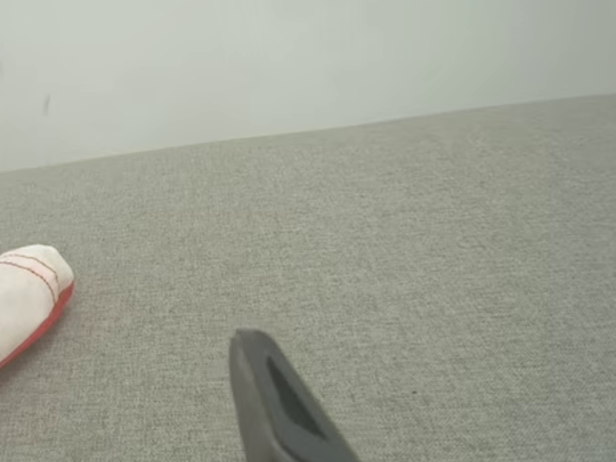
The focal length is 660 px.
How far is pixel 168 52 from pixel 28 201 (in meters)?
0.26

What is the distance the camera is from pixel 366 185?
0.36m

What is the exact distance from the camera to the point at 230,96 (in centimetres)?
59.8

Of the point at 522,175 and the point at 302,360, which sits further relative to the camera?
the point at 522,175

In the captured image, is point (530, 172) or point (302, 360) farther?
point (530, 172)

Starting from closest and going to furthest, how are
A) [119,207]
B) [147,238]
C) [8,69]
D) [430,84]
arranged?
1. [147,238]
2. [119,207]
3. [8,69]
4. [430,84]

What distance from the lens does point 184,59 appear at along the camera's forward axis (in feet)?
1.89

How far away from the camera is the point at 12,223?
0.33 metres

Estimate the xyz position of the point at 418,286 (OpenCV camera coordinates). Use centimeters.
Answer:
(4.2, 2.2, 27.2)

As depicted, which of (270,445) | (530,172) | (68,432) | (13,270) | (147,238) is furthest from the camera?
(530,172)

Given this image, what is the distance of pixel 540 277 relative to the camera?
0.28m

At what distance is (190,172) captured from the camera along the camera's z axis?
0.39 m

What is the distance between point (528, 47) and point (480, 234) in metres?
0.37

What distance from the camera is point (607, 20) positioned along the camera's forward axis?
0.63 metres

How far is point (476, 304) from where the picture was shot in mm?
263

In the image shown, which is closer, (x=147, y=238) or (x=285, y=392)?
(x=285, y=392)

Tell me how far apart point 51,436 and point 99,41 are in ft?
1.44

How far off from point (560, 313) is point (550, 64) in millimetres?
425

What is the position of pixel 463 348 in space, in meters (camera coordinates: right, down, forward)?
(0.052, 0.041, 0.240)

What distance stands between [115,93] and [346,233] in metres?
0.35

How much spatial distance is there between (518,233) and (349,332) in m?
0.10

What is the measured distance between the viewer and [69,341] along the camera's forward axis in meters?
0.24

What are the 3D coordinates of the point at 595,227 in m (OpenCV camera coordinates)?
(0.117, 0.001, 0.317)
